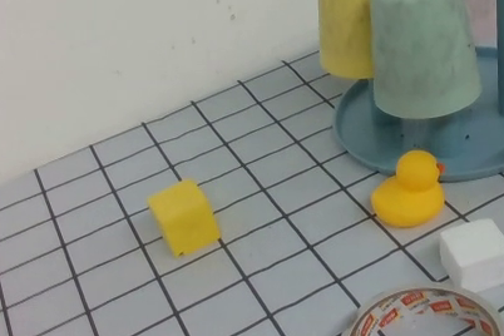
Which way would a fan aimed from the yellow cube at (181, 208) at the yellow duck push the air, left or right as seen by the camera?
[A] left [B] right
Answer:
B
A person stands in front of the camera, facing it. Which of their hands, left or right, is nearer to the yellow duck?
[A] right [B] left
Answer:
B
